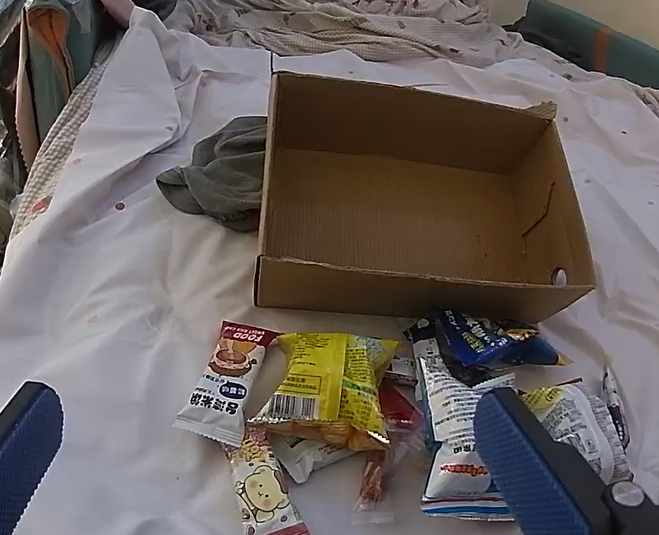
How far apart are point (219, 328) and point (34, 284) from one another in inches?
6.77

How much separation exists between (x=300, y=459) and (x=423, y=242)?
0.830 feet

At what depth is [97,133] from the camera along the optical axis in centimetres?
53.5

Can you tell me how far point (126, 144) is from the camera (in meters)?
0.54

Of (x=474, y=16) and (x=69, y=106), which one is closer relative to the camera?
(x=69, y=106)

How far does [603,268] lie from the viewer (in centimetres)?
50.8

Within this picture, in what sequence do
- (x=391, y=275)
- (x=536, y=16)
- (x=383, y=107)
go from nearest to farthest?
(x=391, y=275), (x=383, y=107), (x=536, y=16)

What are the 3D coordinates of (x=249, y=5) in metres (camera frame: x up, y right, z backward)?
(0.789, -0.221, -1.299)

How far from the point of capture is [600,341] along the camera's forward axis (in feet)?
1.40

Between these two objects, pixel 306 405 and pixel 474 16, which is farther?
pixel 474 16

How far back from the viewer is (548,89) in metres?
0.90

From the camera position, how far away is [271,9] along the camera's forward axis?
126.0cm

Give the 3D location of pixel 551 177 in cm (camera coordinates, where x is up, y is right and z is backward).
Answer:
(8.6, 22.2, -44.3)

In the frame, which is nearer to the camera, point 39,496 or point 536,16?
point 39,496

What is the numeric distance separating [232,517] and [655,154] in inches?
36.46

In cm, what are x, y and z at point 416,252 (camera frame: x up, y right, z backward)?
(1.4, 8.4, -46.3)

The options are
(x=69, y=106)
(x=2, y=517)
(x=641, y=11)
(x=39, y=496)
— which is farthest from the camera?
(x=641, y=11)

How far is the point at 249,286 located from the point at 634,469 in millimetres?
370

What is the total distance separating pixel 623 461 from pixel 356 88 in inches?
14.79

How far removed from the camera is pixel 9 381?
30.0 cm

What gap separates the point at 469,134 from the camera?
18.32 inches

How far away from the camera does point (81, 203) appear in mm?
438

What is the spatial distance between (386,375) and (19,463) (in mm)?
301
